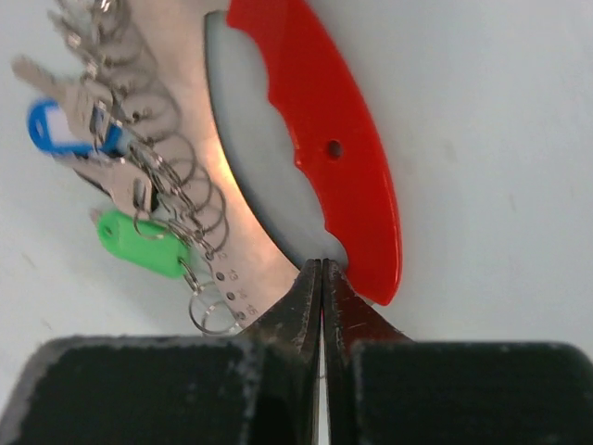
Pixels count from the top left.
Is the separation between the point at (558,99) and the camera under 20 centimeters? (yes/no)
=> yes
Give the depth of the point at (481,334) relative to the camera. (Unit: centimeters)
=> I'd say 13.7 centimeters.
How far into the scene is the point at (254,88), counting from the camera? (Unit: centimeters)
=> Depth: 13.4 centimeters.
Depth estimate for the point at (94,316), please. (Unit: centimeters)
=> Close to 22.6 centimeters.
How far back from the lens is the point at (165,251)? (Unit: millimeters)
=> The camera is 178 millimeters from the point at (165,251).
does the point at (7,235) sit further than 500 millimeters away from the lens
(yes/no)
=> no
